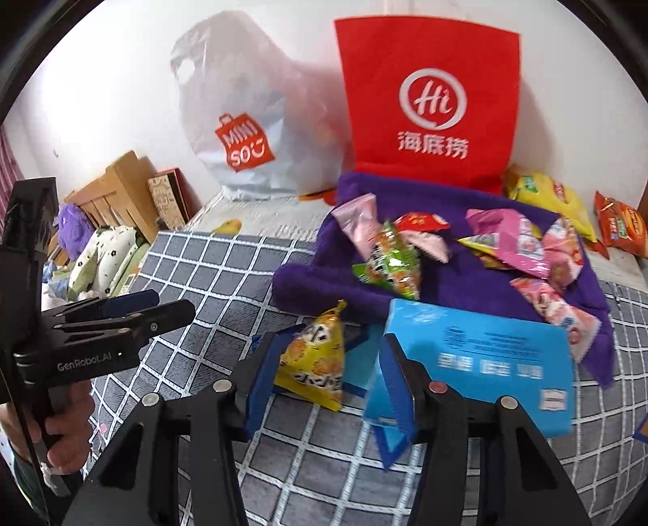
what depth is the spot at (486, 413) at
[cm] Round it.

about 6 centimetres

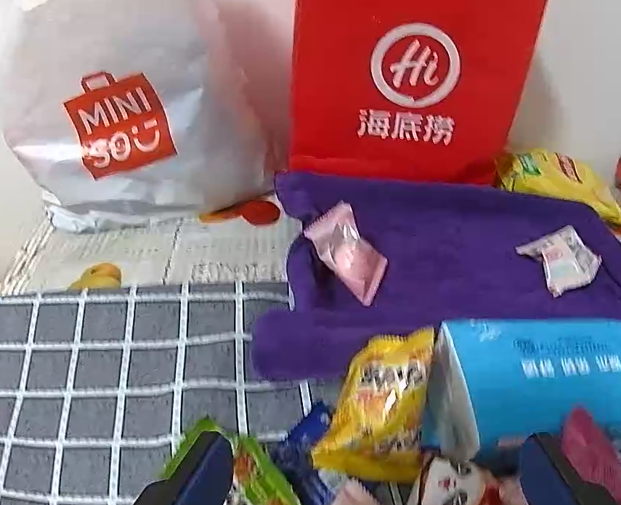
what depth is the spot at (46, 279) at
[cm] Round it.

about 37 centimetres

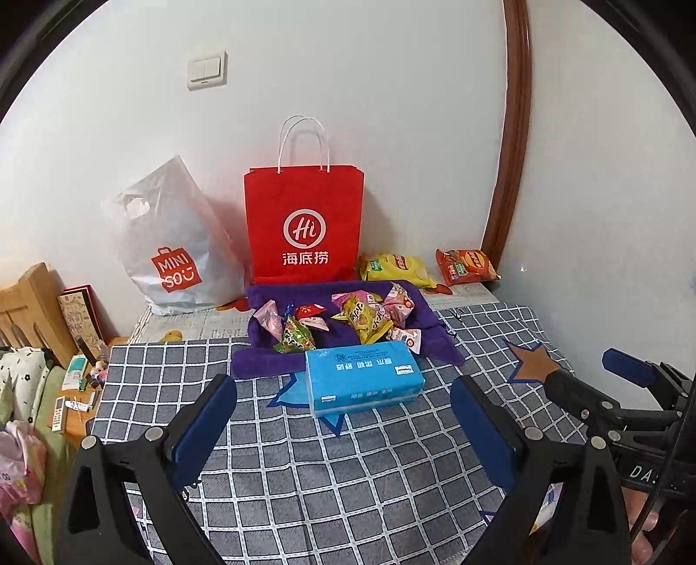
what depth is the spot at (453, 328) at
[cm] Round it.

about 52 centimetres

